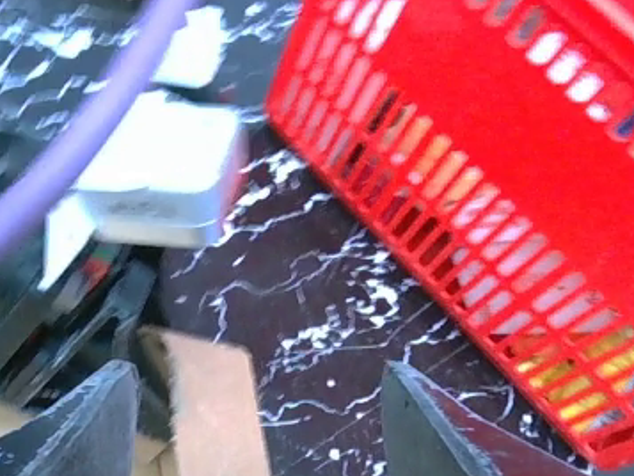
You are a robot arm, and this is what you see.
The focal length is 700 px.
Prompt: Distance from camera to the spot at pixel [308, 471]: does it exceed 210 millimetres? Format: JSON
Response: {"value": true}

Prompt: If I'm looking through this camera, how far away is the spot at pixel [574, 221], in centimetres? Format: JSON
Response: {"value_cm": 42.9}

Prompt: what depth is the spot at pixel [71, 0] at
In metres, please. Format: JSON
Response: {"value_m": 0.562}

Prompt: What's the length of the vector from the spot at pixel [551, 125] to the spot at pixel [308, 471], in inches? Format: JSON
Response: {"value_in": 9.6}

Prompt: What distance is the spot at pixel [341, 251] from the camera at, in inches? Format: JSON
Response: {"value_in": 20.6}

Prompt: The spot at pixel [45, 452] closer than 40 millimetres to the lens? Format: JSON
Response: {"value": false}

